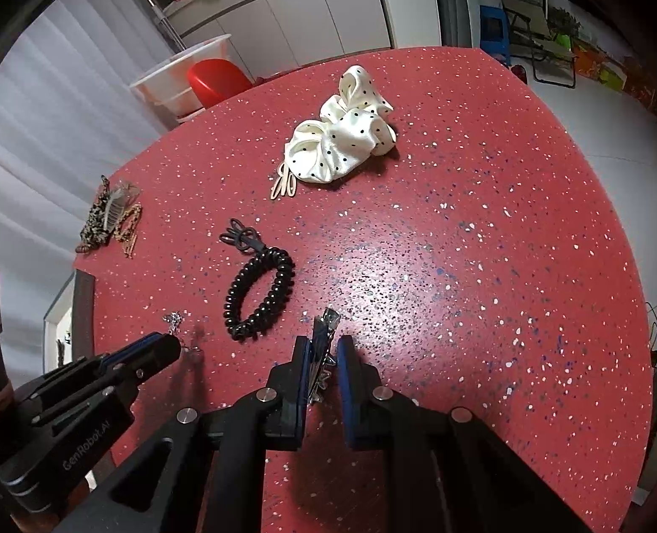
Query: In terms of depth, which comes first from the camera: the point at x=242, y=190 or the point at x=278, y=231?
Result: The point at x=278, y=231
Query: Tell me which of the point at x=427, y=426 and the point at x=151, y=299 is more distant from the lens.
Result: The point at x=151, y=299
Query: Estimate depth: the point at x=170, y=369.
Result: 6.6 in
